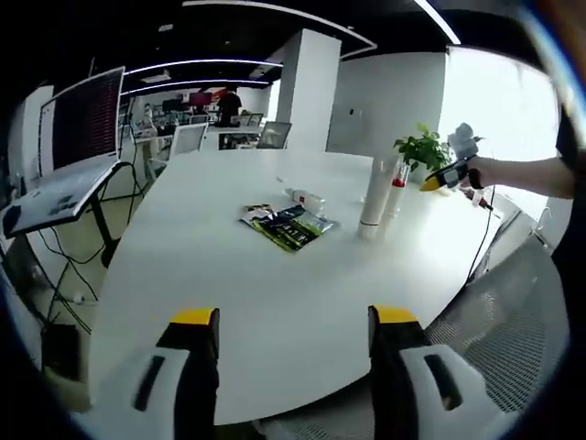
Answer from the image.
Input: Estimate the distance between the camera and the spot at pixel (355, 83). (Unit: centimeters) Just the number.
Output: 303.3
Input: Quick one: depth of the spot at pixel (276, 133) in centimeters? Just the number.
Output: 215.4
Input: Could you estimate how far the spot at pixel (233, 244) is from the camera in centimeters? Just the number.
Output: 32.8
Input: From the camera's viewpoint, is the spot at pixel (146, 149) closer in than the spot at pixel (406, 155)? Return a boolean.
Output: False
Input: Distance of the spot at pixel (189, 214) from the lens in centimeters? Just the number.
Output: 39.6
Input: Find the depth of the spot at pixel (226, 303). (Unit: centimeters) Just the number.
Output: 22.1
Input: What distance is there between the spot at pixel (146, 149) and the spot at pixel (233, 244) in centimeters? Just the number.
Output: 265.4
